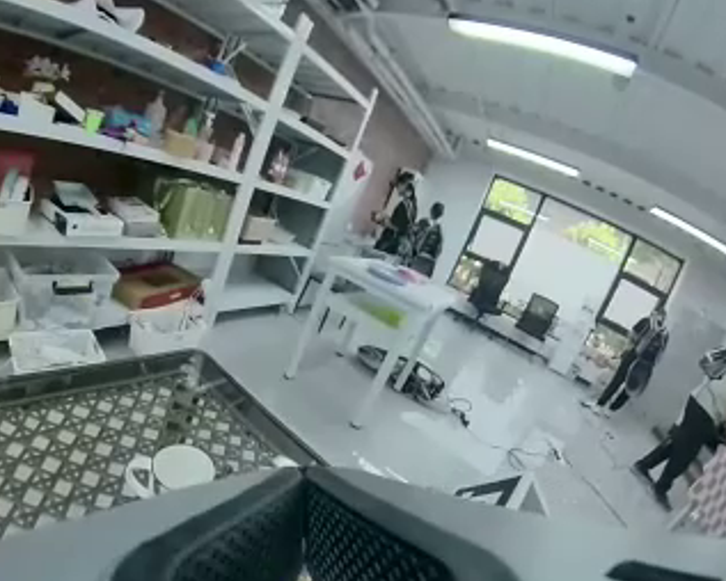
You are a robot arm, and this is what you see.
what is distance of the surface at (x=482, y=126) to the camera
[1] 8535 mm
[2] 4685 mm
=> [2] 4685 mm
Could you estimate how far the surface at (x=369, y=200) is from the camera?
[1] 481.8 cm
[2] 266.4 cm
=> [1] 481.8 cm
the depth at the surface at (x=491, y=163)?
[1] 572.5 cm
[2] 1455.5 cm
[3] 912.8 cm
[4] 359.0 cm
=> [1] 572.5 cm
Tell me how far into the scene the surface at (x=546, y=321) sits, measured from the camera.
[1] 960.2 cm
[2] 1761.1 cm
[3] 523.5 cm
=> [3] 523.5 cm
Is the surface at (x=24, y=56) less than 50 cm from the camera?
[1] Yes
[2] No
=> [2] No
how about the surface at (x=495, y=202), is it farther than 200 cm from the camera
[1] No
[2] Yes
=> [2] Yes
